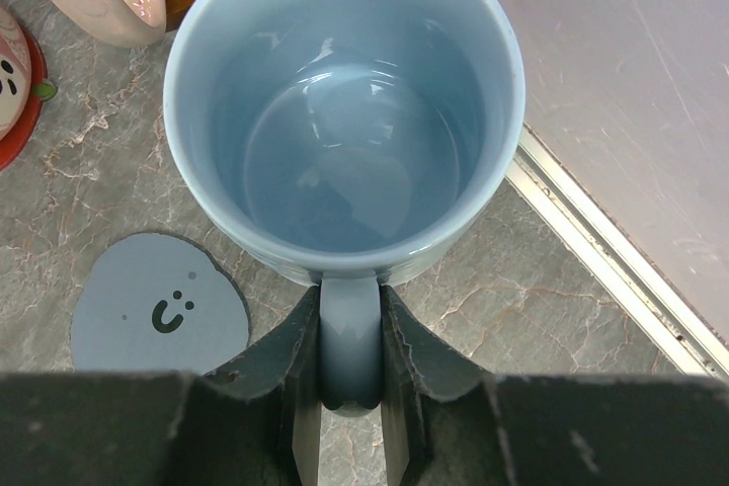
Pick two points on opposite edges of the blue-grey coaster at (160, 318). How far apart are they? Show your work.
Real size ≈ 7.8 cm
Edge pixels: (78, 301), (243, 305)
Apparent size = sqrt((243 - 78)^2 + (305 - 301)^2) = 165 px
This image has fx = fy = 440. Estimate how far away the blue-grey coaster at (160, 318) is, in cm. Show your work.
Depth = focal length * real size / apparent size = 440 * 7.8 / 165 = 20.8 cm
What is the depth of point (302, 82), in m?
0.155
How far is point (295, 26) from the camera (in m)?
0.135
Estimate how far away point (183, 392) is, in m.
0.039
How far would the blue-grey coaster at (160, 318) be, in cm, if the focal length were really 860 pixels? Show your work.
Depth = focal length * real size / apparent size = 860 * 7.8 / 165 = 40.7 cm
